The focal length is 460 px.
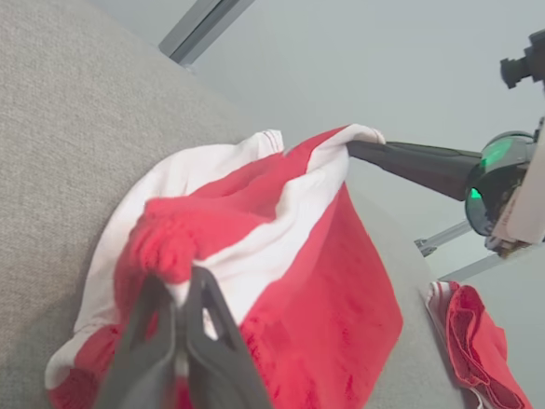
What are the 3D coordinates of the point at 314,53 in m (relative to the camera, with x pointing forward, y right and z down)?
(0.785, 0.062, -0.242)

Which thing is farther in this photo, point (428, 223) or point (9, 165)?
point (428, 223)

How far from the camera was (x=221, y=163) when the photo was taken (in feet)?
0.94

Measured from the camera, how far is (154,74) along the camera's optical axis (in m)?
0.33

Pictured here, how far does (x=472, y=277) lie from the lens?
1324 mm

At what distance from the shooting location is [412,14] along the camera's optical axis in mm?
780

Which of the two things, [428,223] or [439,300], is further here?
[428,223]

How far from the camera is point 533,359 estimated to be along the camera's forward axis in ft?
4.16

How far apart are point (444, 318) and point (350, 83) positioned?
1.582ft

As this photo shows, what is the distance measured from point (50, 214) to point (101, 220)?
0.082 feet

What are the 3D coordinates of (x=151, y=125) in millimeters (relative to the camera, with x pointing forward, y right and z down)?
(277, -74, -49)

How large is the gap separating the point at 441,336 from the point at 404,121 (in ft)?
1.88

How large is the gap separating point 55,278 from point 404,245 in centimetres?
52.4

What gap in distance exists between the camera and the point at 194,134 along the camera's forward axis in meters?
0.32

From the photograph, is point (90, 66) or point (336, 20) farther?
point (336, 20)

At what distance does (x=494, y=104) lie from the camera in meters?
1.01

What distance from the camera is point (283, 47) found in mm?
758

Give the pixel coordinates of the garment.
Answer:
[282, 265]
